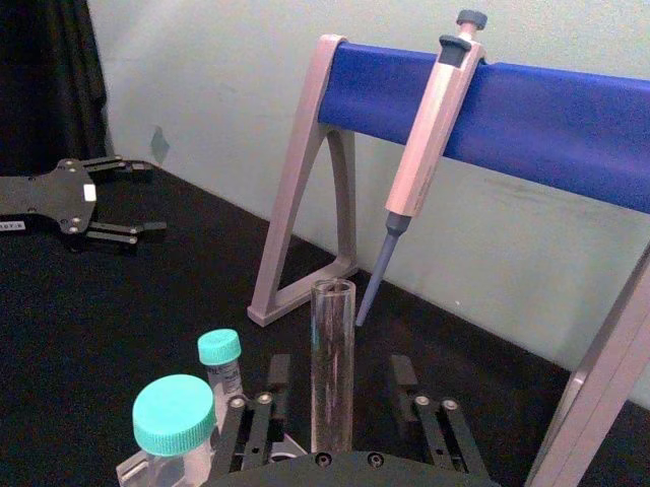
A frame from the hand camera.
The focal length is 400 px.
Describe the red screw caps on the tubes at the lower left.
The caps are turquoise, not red.
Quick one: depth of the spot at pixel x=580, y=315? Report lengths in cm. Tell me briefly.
Somewhere near 37.9 cm.
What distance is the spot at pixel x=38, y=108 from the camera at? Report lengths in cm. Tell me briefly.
The spot at pixel x=38, y=108 sits about 80.3 cm away.
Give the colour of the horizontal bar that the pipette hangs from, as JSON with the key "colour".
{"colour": "blue"}
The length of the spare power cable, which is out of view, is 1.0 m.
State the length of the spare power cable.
The spare power cable is 1.0 m long.
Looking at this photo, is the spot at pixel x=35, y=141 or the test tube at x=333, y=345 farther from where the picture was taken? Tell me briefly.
The spot at pixel x=35, y=141 is further.
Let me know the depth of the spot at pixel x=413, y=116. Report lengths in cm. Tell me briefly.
It's roughly 29.7 cm from the lens.
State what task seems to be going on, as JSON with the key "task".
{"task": "handling a clear glass tube with a robot gripper in a lab-style setup"}
